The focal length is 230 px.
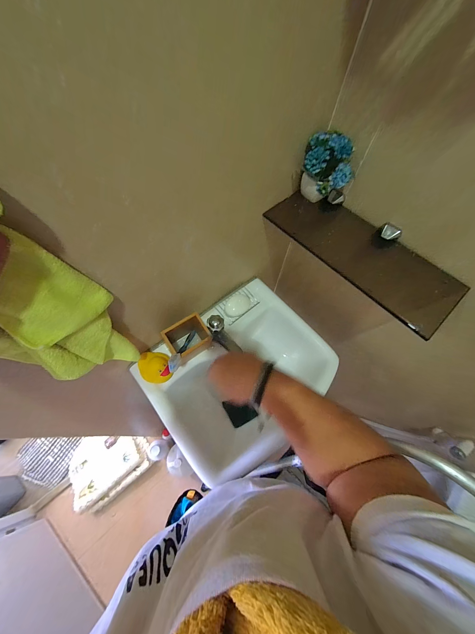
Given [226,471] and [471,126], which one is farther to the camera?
[226,471]

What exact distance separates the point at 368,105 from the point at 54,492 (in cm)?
174.2

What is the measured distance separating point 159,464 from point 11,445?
0.735 m

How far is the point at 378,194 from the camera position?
44.4 centimetres

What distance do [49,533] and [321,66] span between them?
1.773m

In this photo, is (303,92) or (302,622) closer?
(302,622)

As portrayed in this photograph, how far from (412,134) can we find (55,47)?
1.689 feet

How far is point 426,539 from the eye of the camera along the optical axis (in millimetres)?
163

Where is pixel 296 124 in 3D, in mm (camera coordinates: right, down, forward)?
(109, -355, 423)

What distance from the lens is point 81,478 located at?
1091 millimetres

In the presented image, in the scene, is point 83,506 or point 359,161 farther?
point 83,506

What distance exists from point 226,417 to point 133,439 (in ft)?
2.827

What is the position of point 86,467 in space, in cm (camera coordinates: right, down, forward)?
(-74.4, 73.7, 112.6)

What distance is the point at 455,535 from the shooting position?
0.165 m

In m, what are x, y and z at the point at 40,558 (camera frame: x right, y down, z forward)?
(-0.825, 1.010, 0.961)

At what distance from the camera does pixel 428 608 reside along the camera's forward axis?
0.129 meters

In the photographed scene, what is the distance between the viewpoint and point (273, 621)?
112mm

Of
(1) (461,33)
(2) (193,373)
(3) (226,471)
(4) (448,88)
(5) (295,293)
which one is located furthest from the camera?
(5) (295,293)

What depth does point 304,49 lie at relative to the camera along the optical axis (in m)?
0.358

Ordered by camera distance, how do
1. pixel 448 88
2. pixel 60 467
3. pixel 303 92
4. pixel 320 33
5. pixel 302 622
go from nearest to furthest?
pixel 302 622, pixel 448 88, pixel 320 33, pixel 303 92, pixel 60 467

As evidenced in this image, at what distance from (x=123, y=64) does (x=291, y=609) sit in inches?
23.76

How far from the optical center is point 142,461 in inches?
45.54

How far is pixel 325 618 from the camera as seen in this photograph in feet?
0.357
